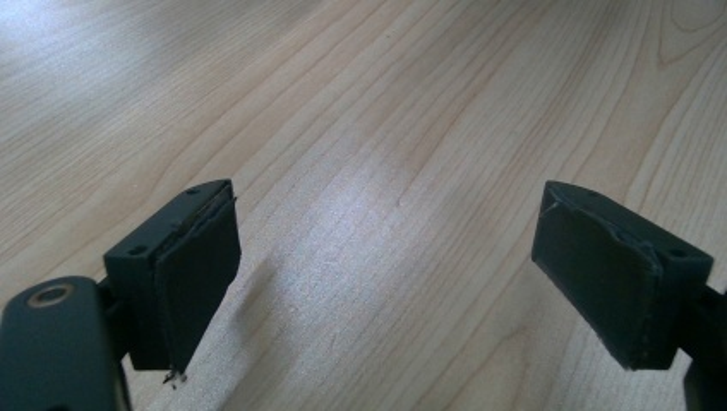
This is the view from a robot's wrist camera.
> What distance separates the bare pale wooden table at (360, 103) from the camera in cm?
Approximately 15.0 cm.
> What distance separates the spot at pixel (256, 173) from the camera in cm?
Approximately 13.4 cm.
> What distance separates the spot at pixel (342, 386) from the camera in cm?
Approximately 10.4 cm.
